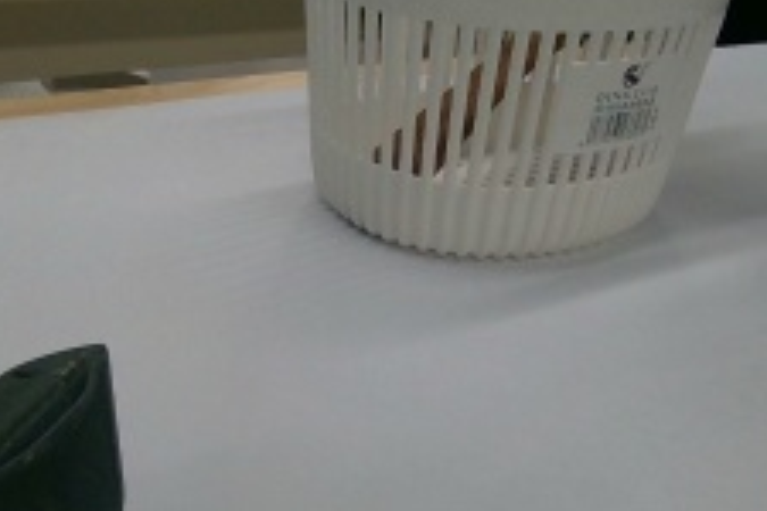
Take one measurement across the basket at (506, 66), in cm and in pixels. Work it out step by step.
Actual size ~ 13.6 cm
Edges: (311, 90), (693, 90)
Size in pixels = 693 - 311 = 382 px
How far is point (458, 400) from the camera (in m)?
0.21
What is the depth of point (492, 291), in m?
0.26
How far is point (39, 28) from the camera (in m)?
1.27
